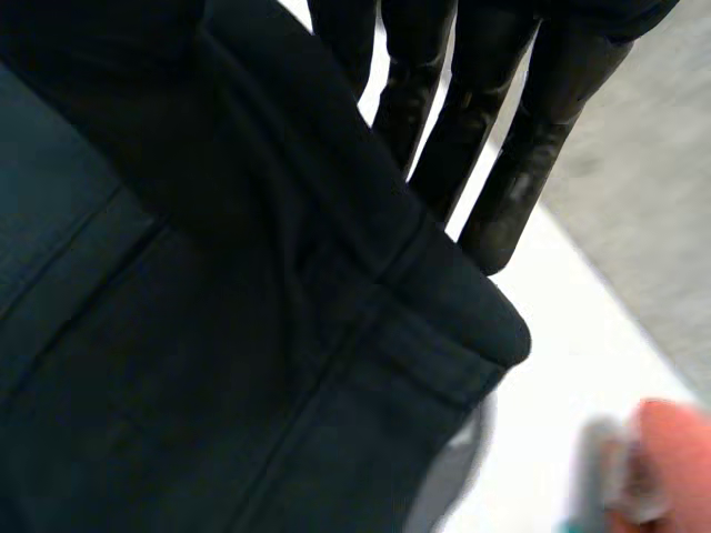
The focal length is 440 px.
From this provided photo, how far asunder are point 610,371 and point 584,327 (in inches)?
1.82

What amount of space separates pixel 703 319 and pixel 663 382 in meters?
0.085

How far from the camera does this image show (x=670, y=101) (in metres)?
0.456

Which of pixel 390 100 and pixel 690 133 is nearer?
pixel 390 100

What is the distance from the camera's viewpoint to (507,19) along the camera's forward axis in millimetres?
83

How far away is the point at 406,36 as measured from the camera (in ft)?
0.323

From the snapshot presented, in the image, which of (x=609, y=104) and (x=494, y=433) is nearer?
(x=494, y=433)

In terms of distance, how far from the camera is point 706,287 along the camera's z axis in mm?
470

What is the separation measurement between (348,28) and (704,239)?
525mm

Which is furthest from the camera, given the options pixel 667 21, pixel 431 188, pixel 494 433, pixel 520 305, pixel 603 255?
pixel 603 255

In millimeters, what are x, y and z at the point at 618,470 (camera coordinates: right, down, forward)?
(172, 134, 279)

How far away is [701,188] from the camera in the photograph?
455mm

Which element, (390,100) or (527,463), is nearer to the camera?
(390,100)

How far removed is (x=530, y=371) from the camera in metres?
0.326

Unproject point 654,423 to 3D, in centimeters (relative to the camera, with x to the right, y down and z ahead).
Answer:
(18.3, 9.7, 26.1)

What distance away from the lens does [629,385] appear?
16.23 inches

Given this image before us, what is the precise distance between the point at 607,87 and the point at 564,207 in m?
0.142

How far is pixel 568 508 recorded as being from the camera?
265 mm

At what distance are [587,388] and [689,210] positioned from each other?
0.254m

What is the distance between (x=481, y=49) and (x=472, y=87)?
10 mm

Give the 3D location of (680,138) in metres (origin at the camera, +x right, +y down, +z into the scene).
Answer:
(0.347, -0.132, 0.458)

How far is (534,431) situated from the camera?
0.948 ft

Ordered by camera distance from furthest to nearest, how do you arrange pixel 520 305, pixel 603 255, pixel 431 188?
pixel 603 255
pixel 520 305
pixel 431 188
